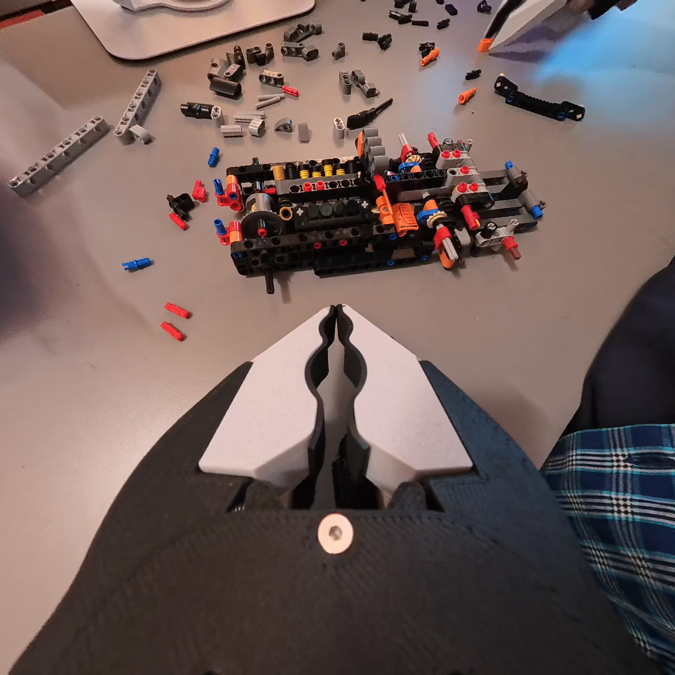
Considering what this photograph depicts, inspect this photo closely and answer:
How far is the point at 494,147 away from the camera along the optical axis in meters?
0.249

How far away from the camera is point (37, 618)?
0.124m

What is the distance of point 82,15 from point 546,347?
514 mm

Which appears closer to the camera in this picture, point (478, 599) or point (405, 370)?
point (478, 599)

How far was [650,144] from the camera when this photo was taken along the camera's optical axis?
0.260m

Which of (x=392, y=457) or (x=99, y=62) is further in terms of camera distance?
(x=99, y=62)

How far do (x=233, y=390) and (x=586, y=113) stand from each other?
1.318 feet

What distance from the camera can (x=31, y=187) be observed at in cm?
20.4

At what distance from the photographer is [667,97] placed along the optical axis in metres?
0.287

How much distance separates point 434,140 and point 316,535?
0.243 m

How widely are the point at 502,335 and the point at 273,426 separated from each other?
169 millimetres

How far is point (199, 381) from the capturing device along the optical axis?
164mm

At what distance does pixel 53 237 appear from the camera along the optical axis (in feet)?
0.632

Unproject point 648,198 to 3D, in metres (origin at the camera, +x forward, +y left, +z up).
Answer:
(0.235, -0.258, 0.115)

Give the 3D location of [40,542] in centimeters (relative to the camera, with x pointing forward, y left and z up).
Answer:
(13.4, 14.0, -9.7)

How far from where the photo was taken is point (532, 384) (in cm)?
17.4

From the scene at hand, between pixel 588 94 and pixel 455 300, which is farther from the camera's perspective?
pixel 588 94
